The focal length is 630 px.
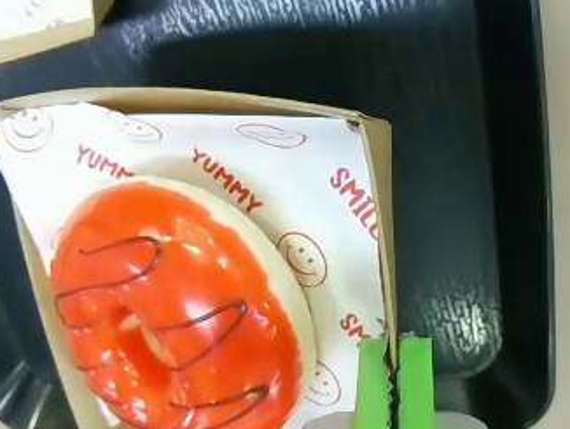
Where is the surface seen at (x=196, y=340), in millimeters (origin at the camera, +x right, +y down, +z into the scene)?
(-22, 30, 151)

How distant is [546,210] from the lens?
0.676ft

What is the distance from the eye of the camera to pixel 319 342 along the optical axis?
163 mm

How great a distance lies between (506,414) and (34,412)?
0.781 ft

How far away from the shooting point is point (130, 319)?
163 mm

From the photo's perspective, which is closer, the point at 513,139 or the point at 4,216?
the point at 513,139

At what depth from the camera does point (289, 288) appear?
15.3 centimetres

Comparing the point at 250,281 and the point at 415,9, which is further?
the point at 415,9

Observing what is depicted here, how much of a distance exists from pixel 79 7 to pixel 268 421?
164mm

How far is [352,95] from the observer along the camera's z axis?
0.756 ft

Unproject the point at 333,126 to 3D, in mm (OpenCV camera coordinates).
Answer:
(10, -19, 139)

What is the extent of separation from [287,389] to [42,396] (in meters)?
0.218

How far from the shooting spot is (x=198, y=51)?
0.236 meters

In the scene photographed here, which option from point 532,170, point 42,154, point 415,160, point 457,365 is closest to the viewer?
point 42,154

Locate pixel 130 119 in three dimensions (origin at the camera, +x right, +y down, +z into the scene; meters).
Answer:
(-0.039, -0.023, 0.153)

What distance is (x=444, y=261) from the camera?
250 mm

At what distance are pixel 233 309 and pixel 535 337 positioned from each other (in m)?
0.144

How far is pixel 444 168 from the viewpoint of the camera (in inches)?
9.23

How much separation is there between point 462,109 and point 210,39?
9.8cm

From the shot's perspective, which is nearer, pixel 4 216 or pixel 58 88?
pixel 58 88

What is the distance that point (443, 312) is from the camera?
260mm

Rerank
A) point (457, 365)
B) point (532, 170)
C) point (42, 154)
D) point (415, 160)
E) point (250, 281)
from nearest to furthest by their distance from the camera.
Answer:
1. point (250, 281)
2. point (42, 154)
3. point (532, 170)
4. point (415, 160)
5. point (457, 365)

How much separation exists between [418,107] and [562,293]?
101 millimetres
